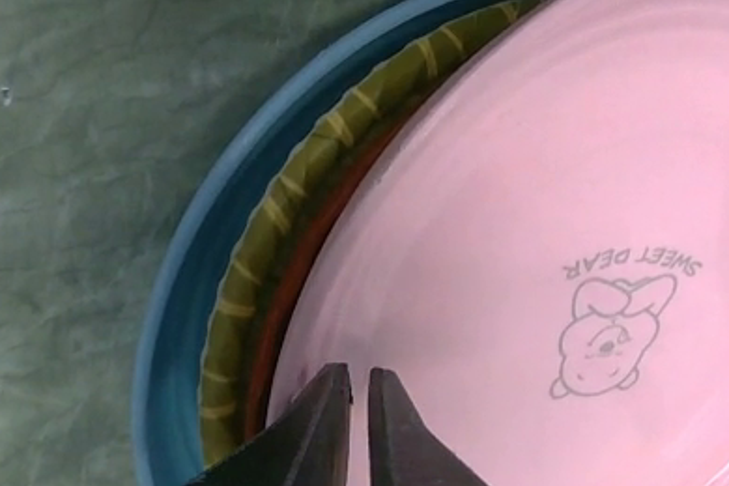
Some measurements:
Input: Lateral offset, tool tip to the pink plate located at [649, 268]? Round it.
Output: right by 7 cm
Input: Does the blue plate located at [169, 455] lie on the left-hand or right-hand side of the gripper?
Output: left
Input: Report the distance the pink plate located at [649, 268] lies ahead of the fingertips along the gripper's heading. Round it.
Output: 4 cm
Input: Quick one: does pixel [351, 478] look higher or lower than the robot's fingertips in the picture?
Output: lower
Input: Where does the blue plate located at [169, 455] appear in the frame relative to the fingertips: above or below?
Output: below
